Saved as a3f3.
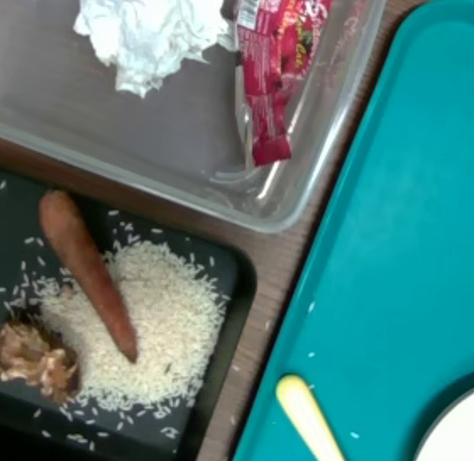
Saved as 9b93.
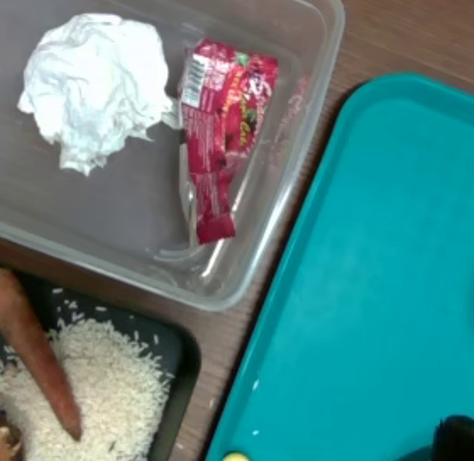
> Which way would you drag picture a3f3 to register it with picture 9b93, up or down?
down
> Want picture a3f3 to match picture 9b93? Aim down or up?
up
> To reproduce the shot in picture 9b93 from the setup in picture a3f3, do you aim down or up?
up
